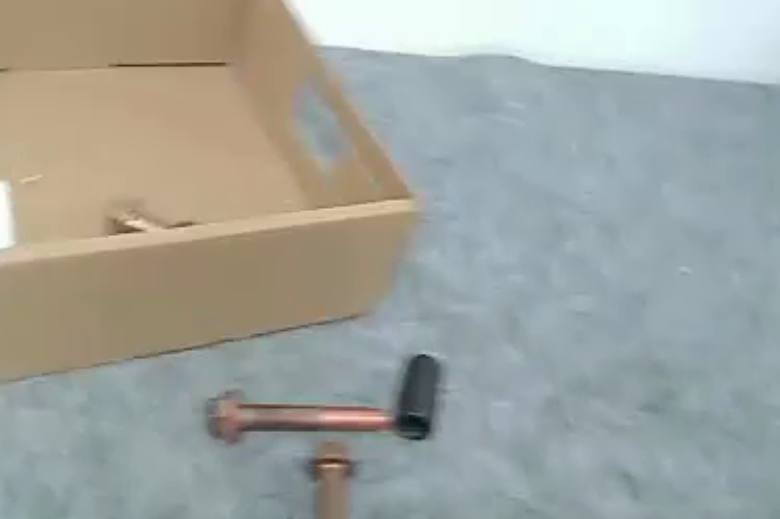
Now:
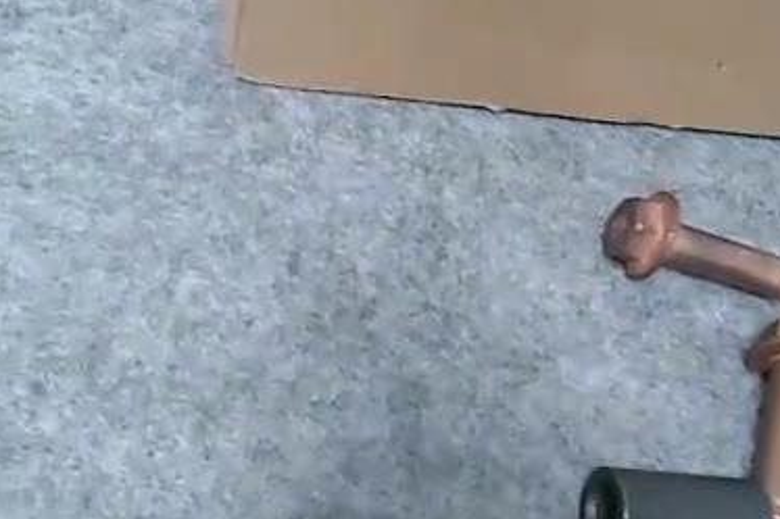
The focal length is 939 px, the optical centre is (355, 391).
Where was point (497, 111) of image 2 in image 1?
[125, 361]
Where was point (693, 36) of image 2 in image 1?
[223, 298]
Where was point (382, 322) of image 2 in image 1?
[75, 515]
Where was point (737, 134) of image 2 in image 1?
[284, 330]
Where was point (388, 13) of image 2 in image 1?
[34, 335]
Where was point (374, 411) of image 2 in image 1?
out of view
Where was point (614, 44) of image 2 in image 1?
[179, 313]
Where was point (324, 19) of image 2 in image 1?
out of view
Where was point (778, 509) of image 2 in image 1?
out of view
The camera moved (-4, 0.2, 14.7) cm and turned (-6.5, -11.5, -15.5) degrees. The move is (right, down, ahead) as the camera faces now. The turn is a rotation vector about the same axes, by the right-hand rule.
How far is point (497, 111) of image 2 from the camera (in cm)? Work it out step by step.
Match in image 1: (125, 361)
Lens distortion: small
Corrected for the turn = (125, 361) rotated by (6.5, 11.5, 15.5) degrees = (344, 222)
Parallax in x = 344 - 497 = -153 px
Pixels from centre = 344 - 355 = -11 px
Depth = (focal length * move right - pixels from centre * move ahead) / parallax = (939 * (-4) - (-11) * 14.7) / (-153) = (-3756 - (-161.7)) / (-153) = -3594.3 / (-153) = 23.5 cm
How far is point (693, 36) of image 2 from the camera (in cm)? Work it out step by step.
Match in image 1: (223, 298)
Lens distortion: small
Corrected for the turn = (223, 298) rotated by (6.5, 11.5, 15.5) degrees = (454, 183)
Parallax in x = 454 - 693 = -239 px
Pixels from centre = 454 - 355 = 99 px
Depth = (focal length * move right - pixels from centre * move ahead) / parallax = (939 * (-4) - 99 * 14.7) / (-239) = (-3756 - 1455.3) / (-239) = -5211.3 / (-239) = 21.8 cm
